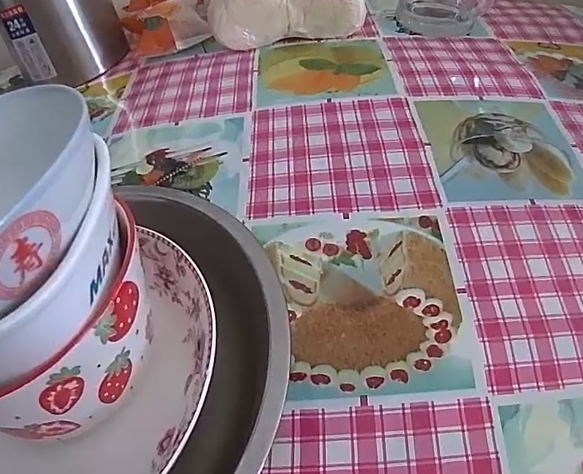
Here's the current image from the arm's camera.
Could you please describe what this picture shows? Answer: A stack of bowls sits with a plate in a round metal pan on a table covered with a pink checked, food-patterned tablecloth, with a few other items at the far end.
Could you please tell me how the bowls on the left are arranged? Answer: Stacked inside one another
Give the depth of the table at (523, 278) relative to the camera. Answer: 25.6 centimeters.
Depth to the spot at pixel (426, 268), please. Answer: 26.8 centimeters.
